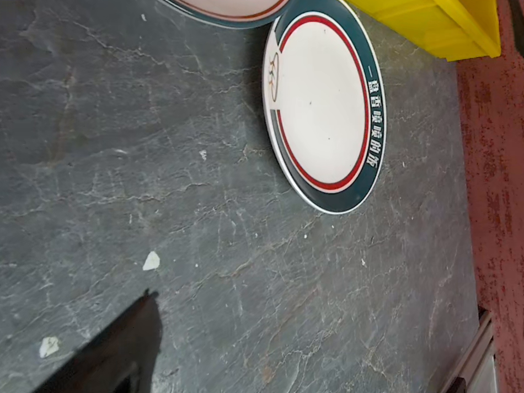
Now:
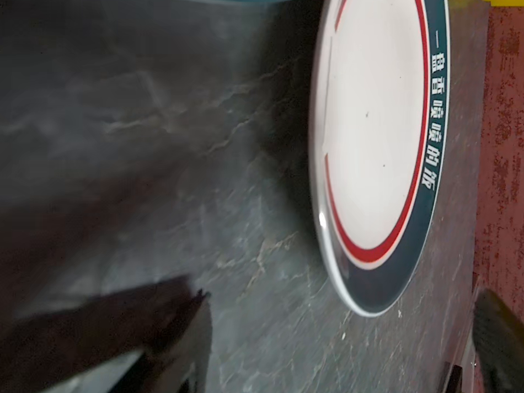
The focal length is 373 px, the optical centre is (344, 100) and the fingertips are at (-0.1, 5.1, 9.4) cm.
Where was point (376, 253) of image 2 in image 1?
[325, 185]
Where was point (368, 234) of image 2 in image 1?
[320, 172]
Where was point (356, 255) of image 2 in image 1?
[306, 174]
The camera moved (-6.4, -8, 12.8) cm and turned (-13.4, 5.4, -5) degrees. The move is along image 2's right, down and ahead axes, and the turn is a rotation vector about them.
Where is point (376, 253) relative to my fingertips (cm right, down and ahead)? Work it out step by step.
Match in image 1: (325, 185)
Lens distortion: small
Without the rotation = (325, 185) rotated by (13.4, -5.4, 5) degrees = (287, 93)
Shift in y = 93 − 253 = -160 px
Pixels from centre = 93 − 100 = -7 px
Depth = (focal length × move down − pixels from centre × move ahead) ÷ shift = (373 × (-8) − (-7) × 12.8) ÷ (-160) = (-2984 − (-89.6)) ÷ (-160) = -2894.4 ÷ (-160) = 18.1 cm
Right of the camera ≈ 1.6 cm
Down from the camera ≈ 6.9 cm
Offset = (right, down, depth) − fingertips = (1.6, 6.9, 18.1) − (-0.1, 5.1, 9.4) = (1.7, 1.8, 8.7) cm
If I closed now, would that point be between the fingertips? no
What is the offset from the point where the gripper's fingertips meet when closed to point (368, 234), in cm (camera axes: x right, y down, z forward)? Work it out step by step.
Match in image 1: (320, 172)
Lens distortion: small
Without the rotation = (320, 172) rotated by (13.4, -5.4, 5) degrees = (283, 80)
Shift in y = 80 − 234 = -154 px
Pixels from centre = 80 − 100 = -20 px
Depth = (focal length × move down − pixels from centre × move ahead) ÷ shift = (373 × (-8) − (-20) × 12.8) ÷ (-154) = (-2984 − (-256)) ÷ (-154) = -2728 ÷ (-154) = 17.7 cm
Right of the camera ≈ 1.1 cm
Down from the camera ≈ 5.9 cm
Offset = (right, down, depth) − fingertips = (1.1, 5.9, 17.7) − (-0.1, 5.1, 9.4) = (1.2, 0.8, 8.3) cm
If I closed now, would that point be between the fingertips? no
